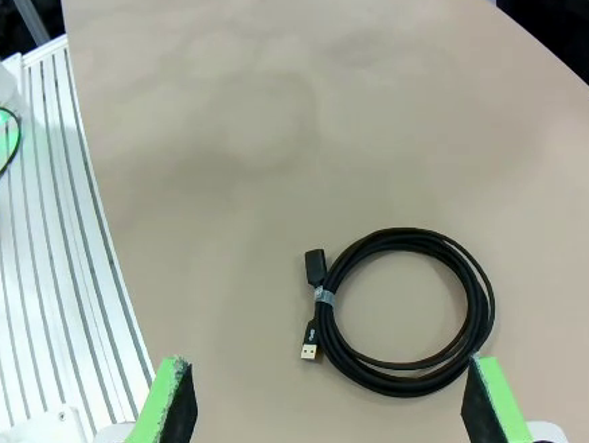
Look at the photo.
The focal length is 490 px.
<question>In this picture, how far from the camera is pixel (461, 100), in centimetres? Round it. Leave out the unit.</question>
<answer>53</answer>
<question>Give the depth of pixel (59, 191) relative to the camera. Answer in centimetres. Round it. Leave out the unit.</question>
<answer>72</answer>
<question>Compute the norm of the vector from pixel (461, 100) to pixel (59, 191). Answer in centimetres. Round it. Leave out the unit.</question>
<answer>61</answer>
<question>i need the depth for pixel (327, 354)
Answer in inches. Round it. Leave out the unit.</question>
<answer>15</answer>
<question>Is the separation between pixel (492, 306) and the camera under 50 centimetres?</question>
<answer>yes</answer>
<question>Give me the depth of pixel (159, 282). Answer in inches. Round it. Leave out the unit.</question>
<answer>18</answer>
